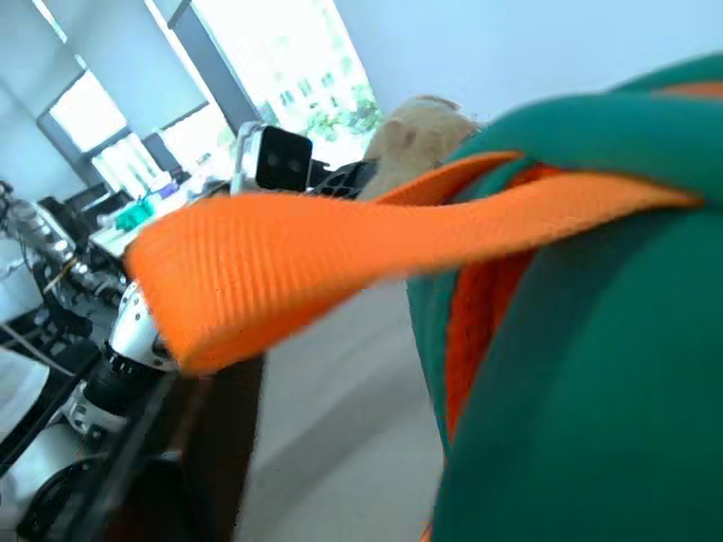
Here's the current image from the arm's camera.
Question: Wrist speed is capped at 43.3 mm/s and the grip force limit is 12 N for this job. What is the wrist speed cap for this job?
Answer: The wrist speed cap is 43.3 mm/s.

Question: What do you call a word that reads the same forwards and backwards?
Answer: A palindrome

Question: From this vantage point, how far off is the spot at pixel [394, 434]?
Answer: approximately 38.0 centimetres

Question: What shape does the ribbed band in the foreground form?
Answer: A folded loop

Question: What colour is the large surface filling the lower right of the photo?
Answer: It is green.

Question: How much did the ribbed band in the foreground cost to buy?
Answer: The photo can't tell us what the band cost.

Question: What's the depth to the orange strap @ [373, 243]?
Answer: approximately 5.3 centimetres

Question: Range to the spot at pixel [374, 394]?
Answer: approximately 42.9 centimetres

